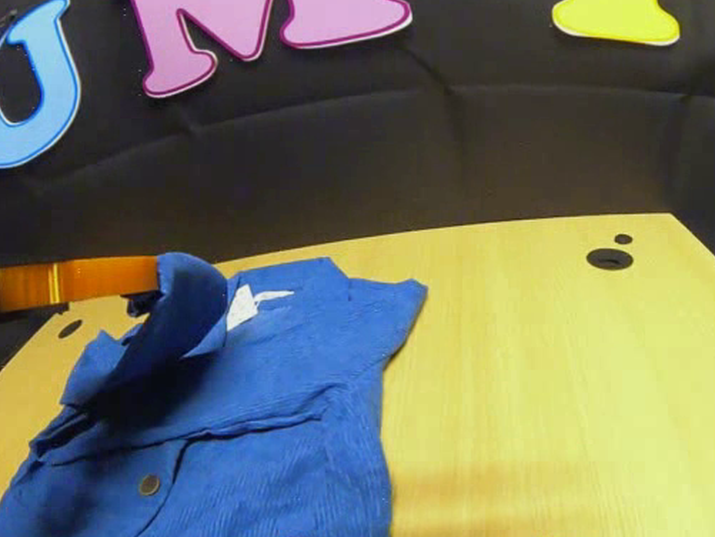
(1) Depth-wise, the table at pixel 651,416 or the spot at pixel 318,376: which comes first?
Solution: the table at pixel 651,416
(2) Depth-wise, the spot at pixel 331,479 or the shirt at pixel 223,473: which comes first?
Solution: the spot at pixel 331,479
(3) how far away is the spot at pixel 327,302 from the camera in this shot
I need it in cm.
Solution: approximately 50.8 cm
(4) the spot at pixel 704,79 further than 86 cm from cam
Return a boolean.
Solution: false
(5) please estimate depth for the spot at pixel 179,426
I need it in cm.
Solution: approximately 35.5 cm
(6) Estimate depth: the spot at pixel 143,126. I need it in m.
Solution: approximately 0.588 m
